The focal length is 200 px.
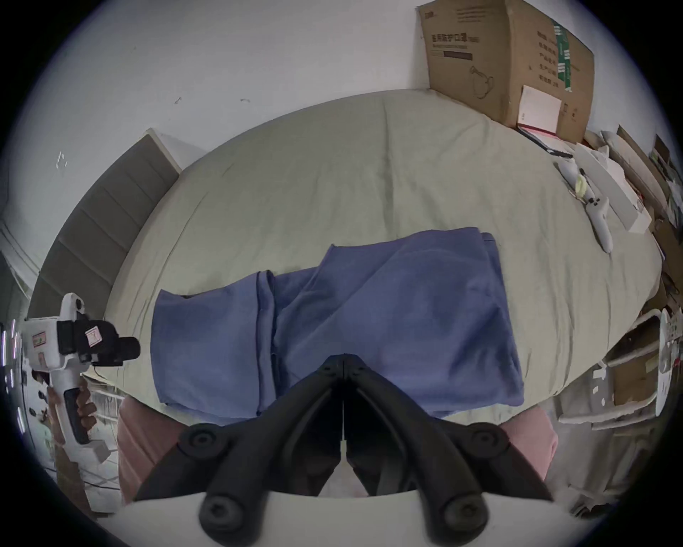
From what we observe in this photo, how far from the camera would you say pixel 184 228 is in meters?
0.40

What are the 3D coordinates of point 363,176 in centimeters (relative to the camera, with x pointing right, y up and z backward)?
(3.6, 15.9, -30.4)

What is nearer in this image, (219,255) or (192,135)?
(219,255)

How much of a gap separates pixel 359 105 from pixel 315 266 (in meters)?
0.71

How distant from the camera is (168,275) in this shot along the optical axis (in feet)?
1.04

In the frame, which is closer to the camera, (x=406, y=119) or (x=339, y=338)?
(x=339, y=338)

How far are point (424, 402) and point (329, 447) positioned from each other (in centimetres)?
8.6

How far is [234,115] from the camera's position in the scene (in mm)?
728

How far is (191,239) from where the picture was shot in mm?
352

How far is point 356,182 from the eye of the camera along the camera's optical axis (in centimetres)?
29.9

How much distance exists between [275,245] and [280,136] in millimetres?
512

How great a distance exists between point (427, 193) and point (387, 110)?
0.46m

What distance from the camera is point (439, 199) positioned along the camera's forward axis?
244 millimetres

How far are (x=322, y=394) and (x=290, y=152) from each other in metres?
0.52

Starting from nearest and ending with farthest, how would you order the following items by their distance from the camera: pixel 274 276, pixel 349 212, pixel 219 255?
1. pixel 274 276
2. pixel 349 212
3. pixel 219 255

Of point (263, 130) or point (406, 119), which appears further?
point (263, 130)

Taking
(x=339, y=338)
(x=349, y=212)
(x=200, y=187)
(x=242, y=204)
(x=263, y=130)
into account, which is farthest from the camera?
(x=263, y=130)

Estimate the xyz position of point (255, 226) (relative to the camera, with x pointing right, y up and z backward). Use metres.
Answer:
(-0.141, 0.077, -0.305)

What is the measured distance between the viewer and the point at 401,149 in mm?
331

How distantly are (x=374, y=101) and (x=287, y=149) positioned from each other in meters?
0.45

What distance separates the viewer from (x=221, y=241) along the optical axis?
0.31m

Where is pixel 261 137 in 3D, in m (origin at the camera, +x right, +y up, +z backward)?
(-0.301, 0.517, -0.614)

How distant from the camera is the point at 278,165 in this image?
412 millimetres
